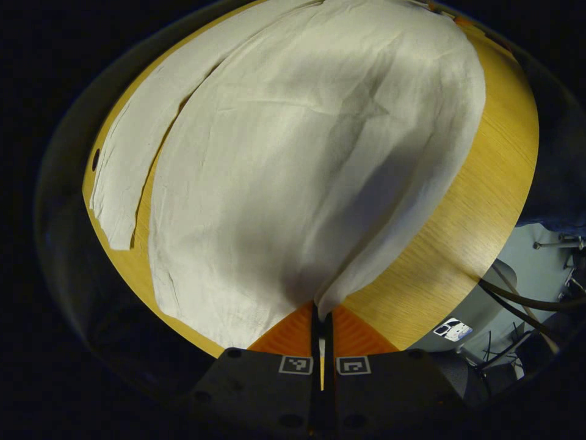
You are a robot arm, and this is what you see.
Q1. Between the table at column 472, row 202 and the surface at column 197, row 318, which is further from where the shot was taken? Reply in plain English.
A1. Checking the surface at column 197, row 318 against the table at column 472, row 202, the farther from the camera turns out to be the surface at column 197, row 318.

Q2. Can you tell if the surface at column 205, row 218 is closer to the camera than the trousers at column 301, row 172? (yes/no)
A2. No

Q3. Is the surface at column 218, row 324 more than 30 cm from where the picture was taken? (yes/no)
A3. No

Q4. please estimate depth for the surface at column 385, row 154
Reply in plain English.
A4. In camera coordinates, the surface at column 385, row 154 has a depth of 9.5 cm.

